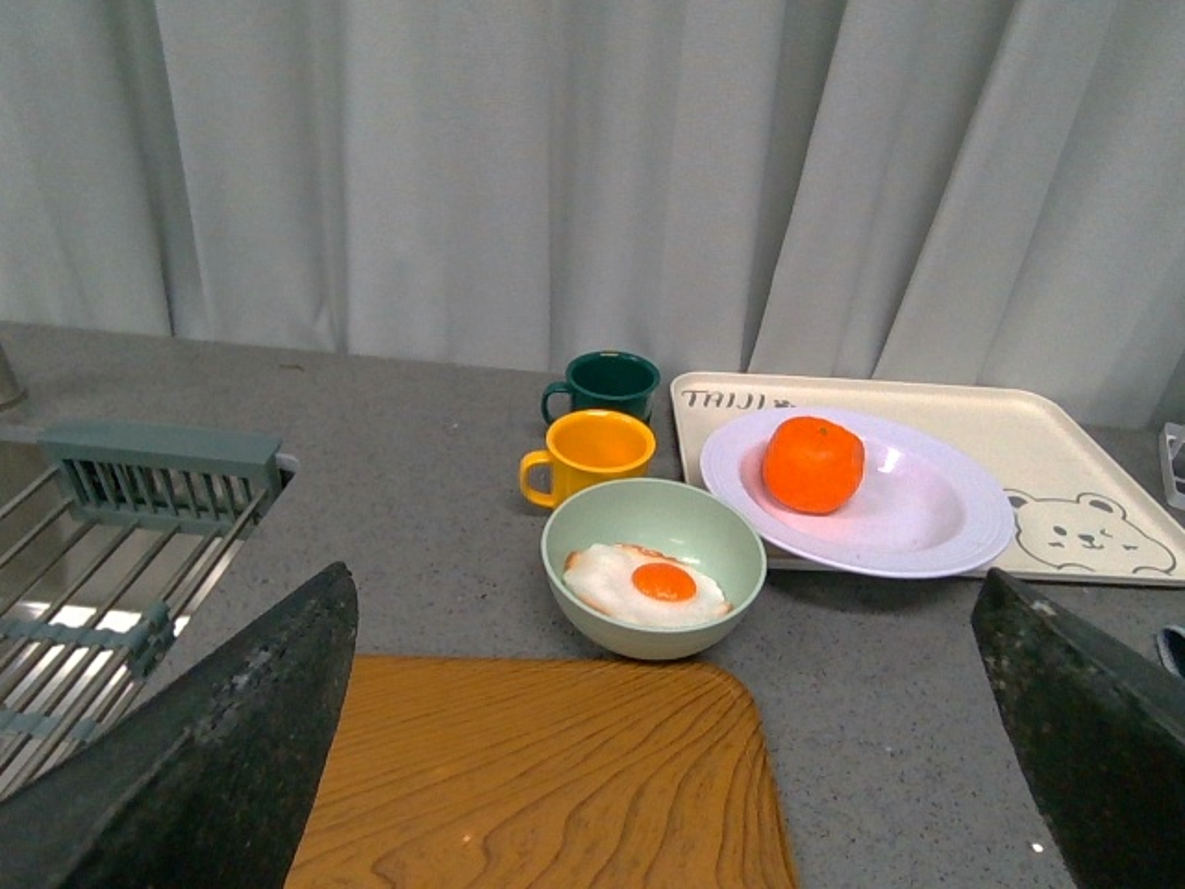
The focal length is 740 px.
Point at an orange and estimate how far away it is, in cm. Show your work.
Pixel: (811, 467)
Edge pixels: (766, 448), (860, 483)
Span in pixels = sqrt((860 - 766)^2 + (483 - 448)^2) = 100 px
Actual span ≈ 7.2 cm
Depth = focal length * actual span / span in pixels = 740 * 7.2 / 100 = 53.3 cm
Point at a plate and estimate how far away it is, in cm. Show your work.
Pixel: (928, 513)
Edge pixels: (702, 454), (1011, 531)
Span in pixels = sqrt((1011 - 702)^2 + (531 - 454)^2) = 318 px
Actual span ≈ 22.2 cm
Depth = focal length * actual span / span in pixels = 740 * 22.2 / 318 = 51.7 cm
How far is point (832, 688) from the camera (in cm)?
43.2
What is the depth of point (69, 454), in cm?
60.5
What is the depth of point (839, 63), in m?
0.56
